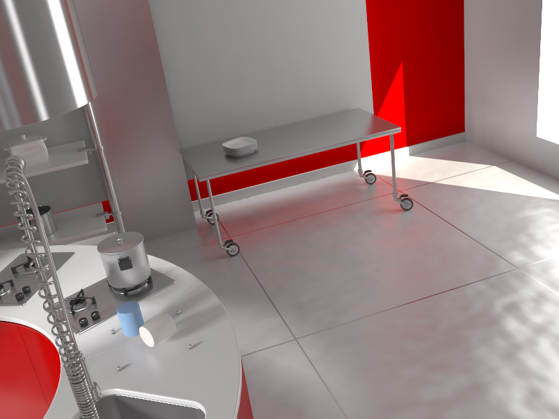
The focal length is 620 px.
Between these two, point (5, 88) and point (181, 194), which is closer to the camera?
point (5, 88)

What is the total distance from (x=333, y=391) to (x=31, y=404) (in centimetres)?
142

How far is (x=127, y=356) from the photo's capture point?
6.91ft

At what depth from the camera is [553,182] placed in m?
4.97

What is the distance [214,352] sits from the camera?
2.06m

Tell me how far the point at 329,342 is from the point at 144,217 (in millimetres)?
2110

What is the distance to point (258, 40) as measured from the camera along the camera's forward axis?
15.7 feet

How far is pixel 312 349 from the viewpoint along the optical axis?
3.42 m

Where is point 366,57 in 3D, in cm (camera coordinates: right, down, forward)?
(71, -126, 513)

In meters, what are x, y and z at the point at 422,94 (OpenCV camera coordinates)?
(1.32, -1.07, 5.77)

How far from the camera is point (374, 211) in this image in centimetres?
492

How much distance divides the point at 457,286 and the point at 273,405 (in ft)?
4.71

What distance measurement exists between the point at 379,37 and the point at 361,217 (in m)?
1.67

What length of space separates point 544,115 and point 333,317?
2.68 metres

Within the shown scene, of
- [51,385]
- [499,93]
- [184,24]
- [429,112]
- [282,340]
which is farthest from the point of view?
[429,112]

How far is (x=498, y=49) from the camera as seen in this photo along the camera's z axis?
5.29m

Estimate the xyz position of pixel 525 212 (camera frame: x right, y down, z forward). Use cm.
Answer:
(180, 3, 456)

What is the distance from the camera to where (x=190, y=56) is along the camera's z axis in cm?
466

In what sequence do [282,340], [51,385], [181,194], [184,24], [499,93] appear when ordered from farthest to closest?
[499,93] > [181,194] > [184,24] > [282,340] > [51,385]

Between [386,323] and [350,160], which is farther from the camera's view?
[350,160]

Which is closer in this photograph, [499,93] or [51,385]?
[51,385]

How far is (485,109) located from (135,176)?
3194 mm

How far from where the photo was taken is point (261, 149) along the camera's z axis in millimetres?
4559
